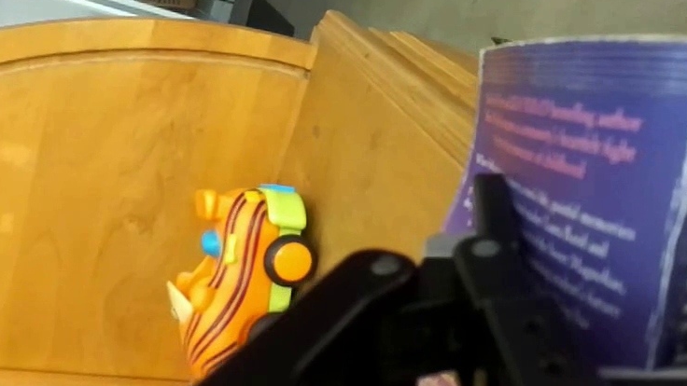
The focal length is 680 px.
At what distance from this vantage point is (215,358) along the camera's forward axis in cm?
38.8

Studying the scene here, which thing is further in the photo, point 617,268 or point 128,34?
point 128,34

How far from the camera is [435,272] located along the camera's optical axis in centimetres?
12.0

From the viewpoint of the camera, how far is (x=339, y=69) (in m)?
0.430

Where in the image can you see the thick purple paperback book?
(598,130)

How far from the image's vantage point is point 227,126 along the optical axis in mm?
495

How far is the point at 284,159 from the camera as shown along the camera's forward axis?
1.680 ft

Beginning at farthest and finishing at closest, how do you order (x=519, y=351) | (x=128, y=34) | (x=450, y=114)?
(x=128, y=34) > (x=450, y=114) > (x=519, y=351)

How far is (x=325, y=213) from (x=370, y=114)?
0.221 ft

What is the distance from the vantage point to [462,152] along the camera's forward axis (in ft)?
0.854

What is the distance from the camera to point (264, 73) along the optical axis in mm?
487

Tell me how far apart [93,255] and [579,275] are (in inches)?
17.58

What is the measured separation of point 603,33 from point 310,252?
1179 millimetres

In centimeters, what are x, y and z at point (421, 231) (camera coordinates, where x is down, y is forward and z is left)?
(1.6, 27.9, -3.2)

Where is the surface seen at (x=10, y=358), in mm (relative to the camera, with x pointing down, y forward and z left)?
(115, 528, 231)

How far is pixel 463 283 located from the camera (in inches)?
4.64

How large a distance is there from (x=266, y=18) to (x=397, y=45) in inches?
190.69

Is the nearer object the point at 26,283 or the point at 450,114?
the point at 450,114
